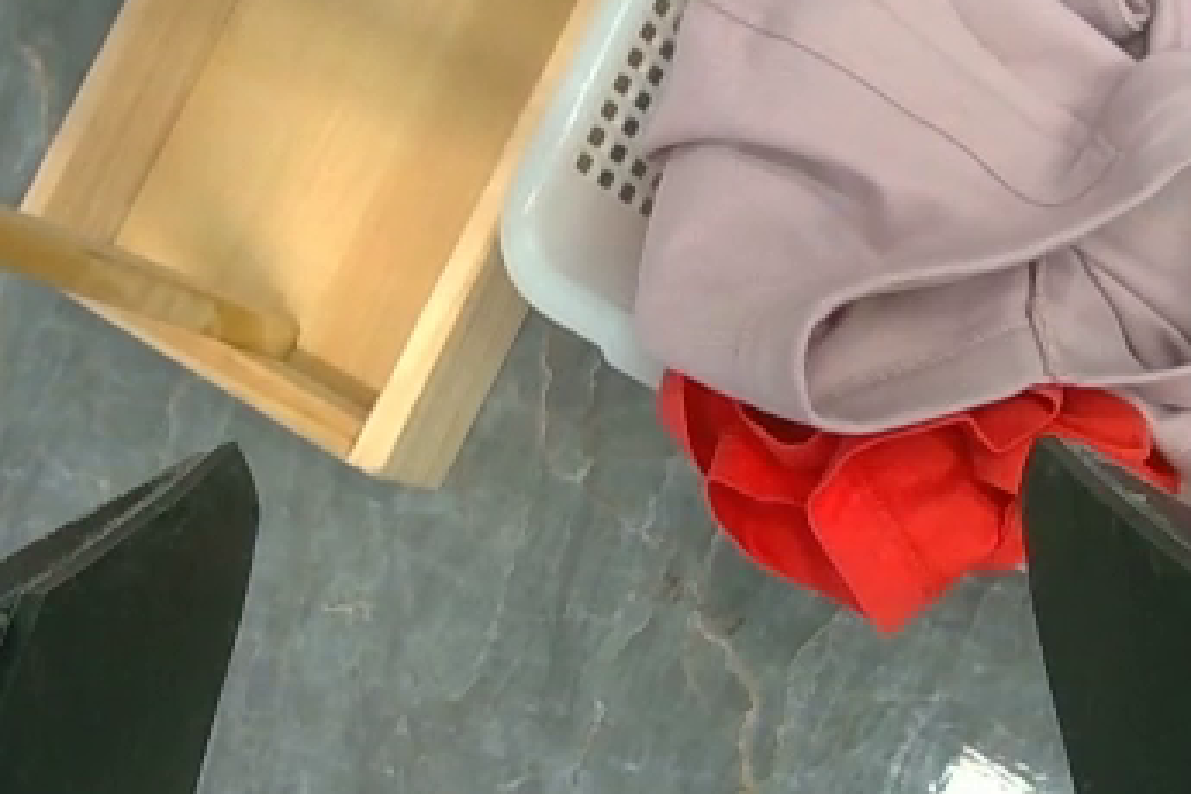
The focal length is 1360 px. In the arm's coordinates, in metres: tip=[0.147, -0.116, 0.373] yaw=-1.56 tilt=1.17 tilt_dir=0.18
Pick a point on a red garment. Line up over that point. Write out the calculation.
Red garment: pixel (878, 523)
Going straight down, the gripper lands at: (968, 584)
Offset right in the image ~ -0.022 m
Offset up in the image ~ 0.016 m
Image right, in the arm's axes = (cos(yaw), sin(yaw)) = (cos(-1.56), sin(-1.56)) = (0.011, -1.000)
Image up, in the arm's axes = (-sin(yaw), cos(yaw)) = (1.000, 0.011)
Move = offset right * image right + offset up * image up = -0.022 * (0.011, -1.000) + 0.016 * (1.000, 0.011) = (0.016, 0.022) m
Goal = tip + move = (0.147, -0.116) + (0.016, 0.022) = (0.163, -0.094) m
Length of the move = sqrt(0.016**2 + 0.022**2) = 0.027 m
Already lined up (within 0.02 m)? 0.027 >= 0.02, so no
